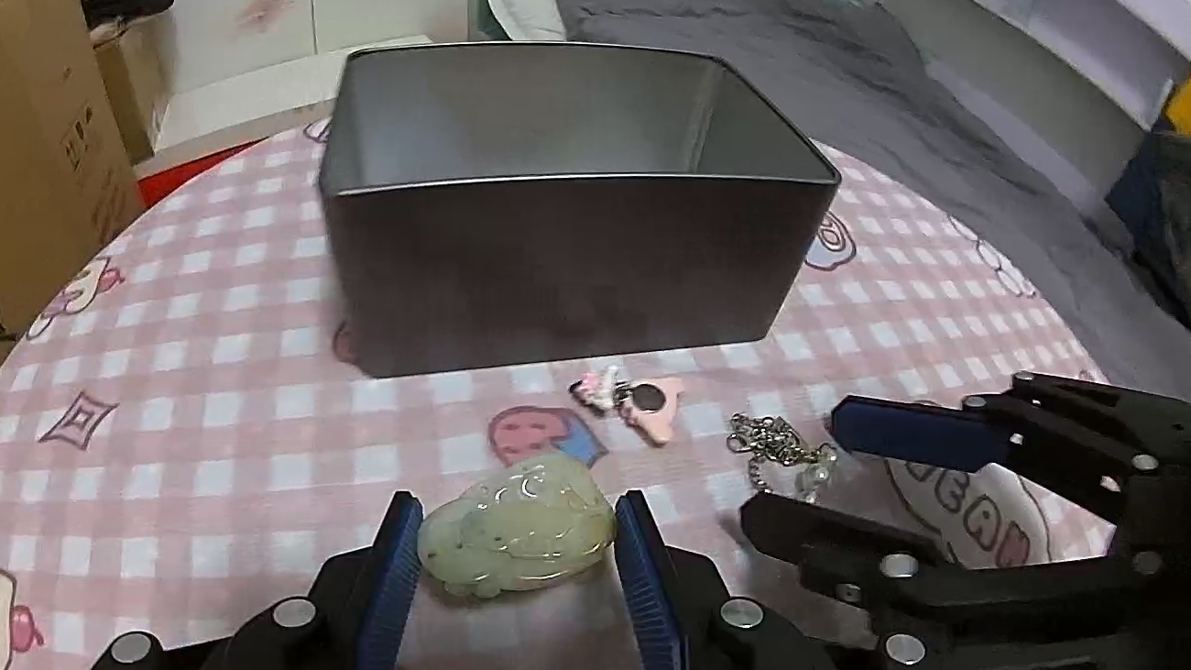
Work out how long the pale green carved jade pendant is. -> approx. 42 millimeters
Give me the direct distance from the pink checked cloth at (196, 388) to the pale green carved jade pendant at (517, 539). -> approx. 116 millimeters
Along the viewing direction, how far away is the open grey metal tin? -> approx. 129 millimeters
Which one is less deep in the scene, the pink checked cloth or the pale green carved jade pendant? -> the pale green carved jade pendant
